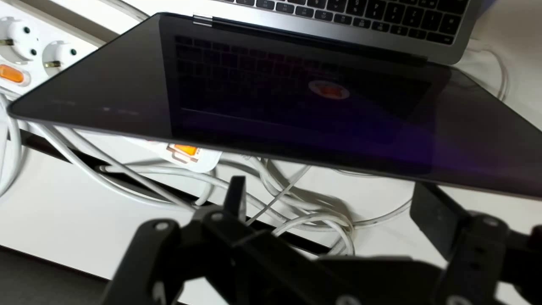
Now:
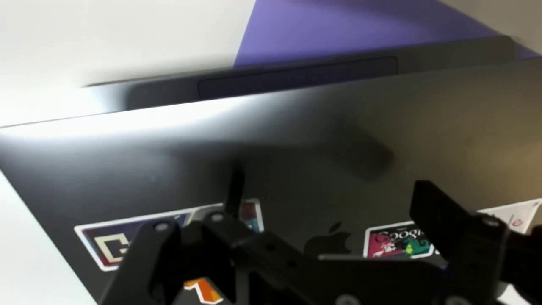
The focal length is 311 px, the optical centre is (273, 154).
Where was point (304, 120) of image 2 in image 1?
out of view
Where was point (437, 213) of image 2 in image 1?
on the gripper
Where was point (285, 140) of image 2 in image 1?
out of view
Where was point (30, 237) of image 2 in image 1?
out of view
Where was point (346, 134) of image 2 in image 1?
out of view
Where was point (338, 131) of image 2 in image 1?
out of view
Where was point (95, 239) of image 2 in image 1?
out of view
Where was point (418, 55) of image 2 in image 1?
out of view
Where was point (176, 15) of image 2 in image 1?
out of view
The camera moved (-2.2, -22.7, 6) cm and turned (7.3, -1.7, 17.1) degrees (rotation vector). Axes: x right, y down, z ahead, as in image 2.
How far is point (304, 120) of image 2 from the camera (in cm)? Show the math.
Match in image 1: out of view, so can't triangulate
Estimated depth ≈ 15.3 cm
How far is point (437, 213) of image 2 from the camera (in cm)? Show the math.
Match in image 1: it moves with the camera, so can't triangulate
Estimated depth ≈ 13.5 cm
